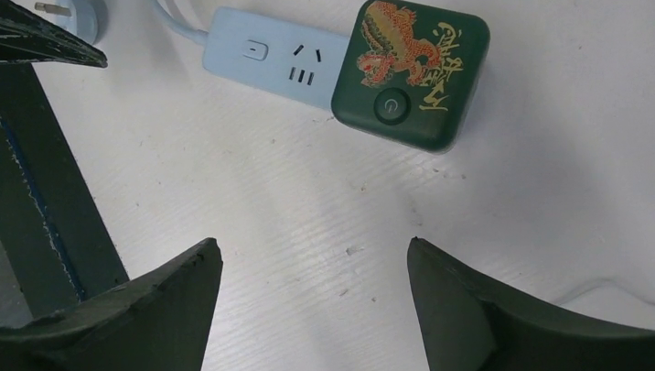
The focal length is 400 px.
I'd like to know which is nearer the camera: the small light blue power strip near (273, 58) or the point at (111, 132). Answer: The small light blue power strip near (273, 58)
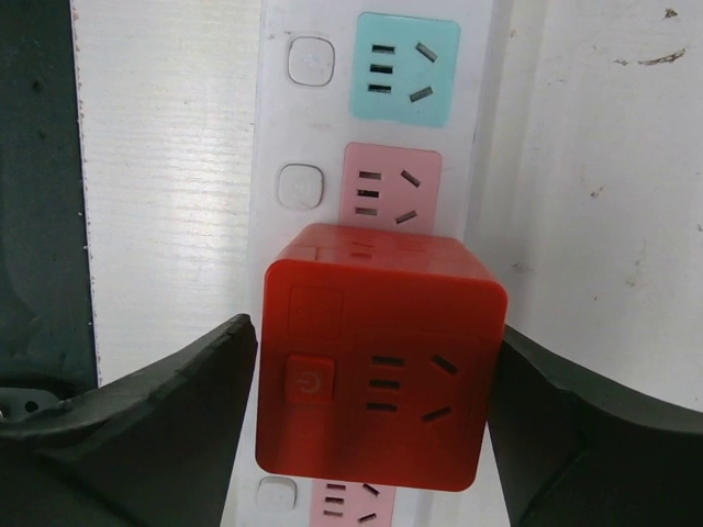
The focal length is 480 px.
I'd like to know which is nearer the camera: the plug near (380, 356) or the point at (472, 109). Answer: The plug near (380, 356)
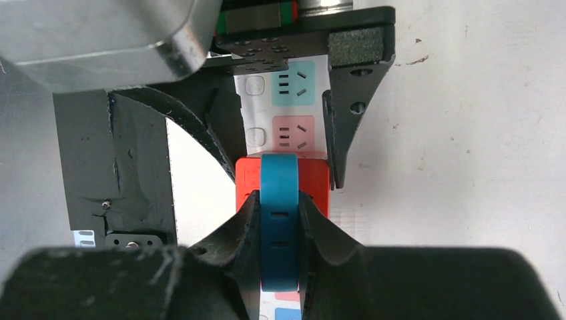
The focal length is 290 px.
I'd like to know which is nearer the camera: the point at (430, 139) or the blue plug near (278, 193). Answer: The blue plug near (278, 193)
